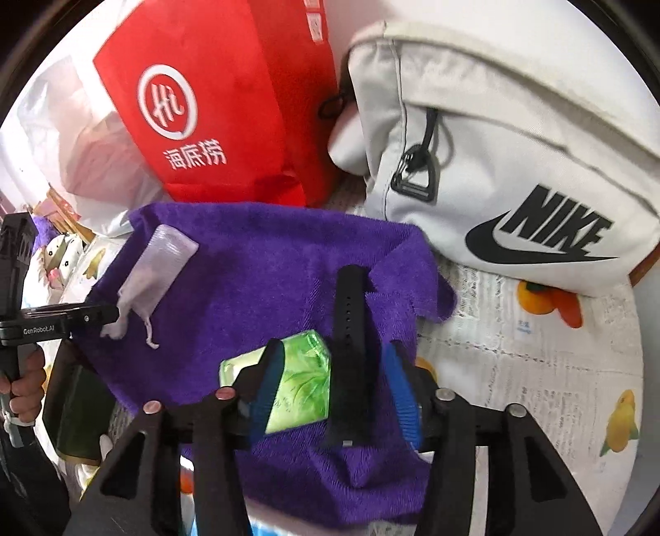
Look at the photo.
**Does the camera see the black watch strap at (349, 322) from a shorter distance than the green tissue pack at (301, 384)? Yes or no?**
no

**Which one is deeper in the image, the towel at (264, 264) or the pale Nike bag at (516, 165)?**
the towel

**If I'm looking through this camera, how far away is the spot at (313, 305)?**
about 19.5 centimetres

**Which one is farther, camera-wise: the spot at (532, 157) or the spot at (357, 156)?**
the spot at (357, 156)

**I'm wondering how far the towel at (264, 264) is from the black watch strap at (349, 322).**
about 10.5 centimetres

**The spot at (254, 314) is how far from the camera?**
about 19.8 centimetres

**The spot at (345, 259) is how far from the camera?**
about 20.7 centimetres

